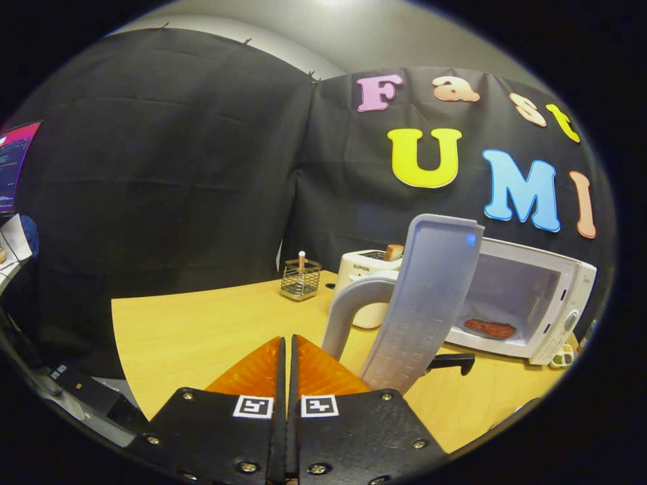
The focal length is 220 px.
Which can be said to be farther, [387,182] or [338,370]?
[387,182]

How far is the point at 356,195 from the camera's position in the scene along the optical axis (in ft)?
3.02

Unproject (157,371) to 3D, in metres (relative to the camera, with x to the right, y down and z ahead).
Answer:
(-0.234, 0.217, 0.197)

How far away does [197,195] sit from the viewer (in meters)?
0.72

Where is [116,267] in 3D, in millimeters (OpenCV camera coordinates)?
(-718, 92, 518)

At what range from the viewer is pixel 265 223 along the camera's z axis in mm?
983

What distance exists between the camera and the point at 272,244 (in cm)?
103.4

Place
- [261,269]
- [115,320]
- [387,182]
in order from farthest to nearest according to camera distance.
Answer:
[261,269] > [387,182] > [115,320]

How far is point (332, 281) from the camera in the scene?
79.7 cm

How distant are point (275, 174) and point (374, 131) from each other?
1.712ft

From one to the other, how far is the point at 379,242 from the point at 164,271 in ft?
2.79

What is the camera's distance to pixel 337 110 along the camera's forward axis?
98.5 cm

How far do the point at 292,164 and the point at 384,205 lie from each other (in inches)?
19.77

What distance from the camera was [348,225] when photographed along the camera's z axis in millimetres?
935

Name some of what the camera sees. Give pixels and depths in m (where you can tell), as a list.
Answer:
- curved handle (347, 306)
- microwave (556, 296)
- black cloth wall (159, 168): 0.581 m
- small wire basket (300, 278)
- food (490, 329)
- monitor (6, 168)

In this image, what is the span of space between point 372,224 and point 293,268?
0.45 meters

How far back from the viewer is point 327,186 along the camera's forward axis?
3.264 feet

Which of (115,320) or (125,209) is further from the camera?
(125,209)
